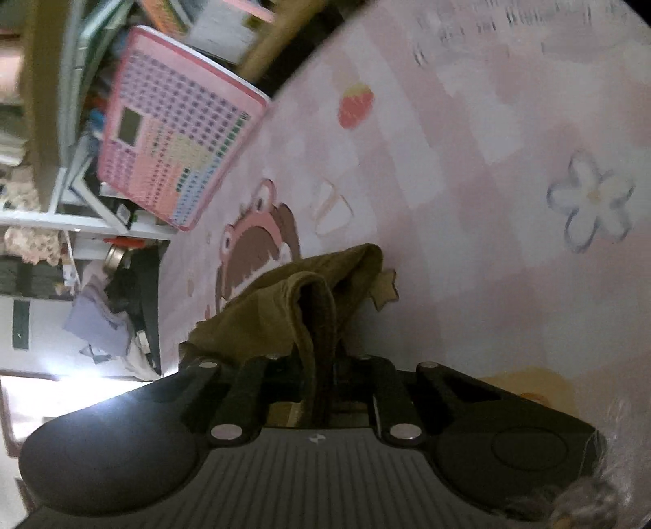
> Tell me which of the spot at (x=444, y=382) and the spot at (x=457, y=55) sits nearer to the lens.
The spot at (x=444, y=382), it seems.
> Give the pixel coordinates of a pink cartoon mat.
(x=447, y=162)
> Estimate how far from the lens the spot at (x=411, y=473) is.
It's about 4.4 cm away.
